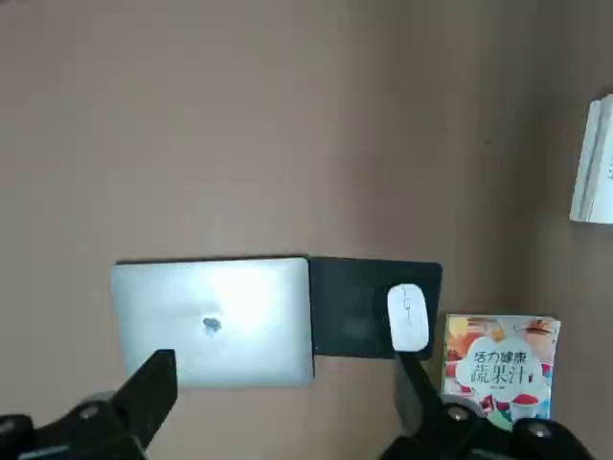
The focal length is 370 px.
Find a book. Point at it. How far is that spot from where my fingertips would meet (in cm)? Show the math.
Where the fingertips would meet: pixel (288, 356), depth ≈ 15.6 cm
Book: pixel (500, 369), depth ≈ 58.9 cm
Forward = object depth − fingertip depth = 58.9 − 15.6 = 43.3 cm
Right of the fingertips ≈ 31.5 cm
Down from the fingertips ≈ 16.4 cm
Distance = √(forward² + right² + down²) = √(43.3² + 31.5² + 16.4²) = 56.0 cm
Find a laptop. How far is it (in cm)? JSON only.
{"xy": [212, 322], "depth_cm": 57.9}
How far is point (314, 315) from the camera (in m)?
0.588
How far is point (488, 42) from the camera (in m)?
0.517
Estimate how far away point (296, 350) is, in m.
0.587
